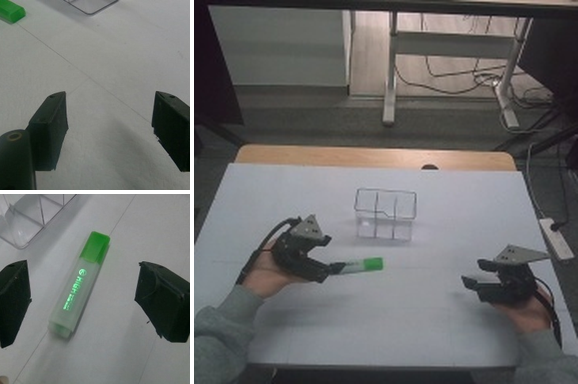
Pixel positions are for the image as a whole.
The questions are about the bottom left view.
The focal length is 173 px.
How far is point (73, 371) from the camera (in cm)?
15.1
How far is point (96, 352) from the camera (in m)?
0.16
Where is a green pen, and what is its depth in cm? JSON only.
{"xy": [81, 285], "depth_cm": 16.9}
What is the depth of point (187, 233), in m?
0.21
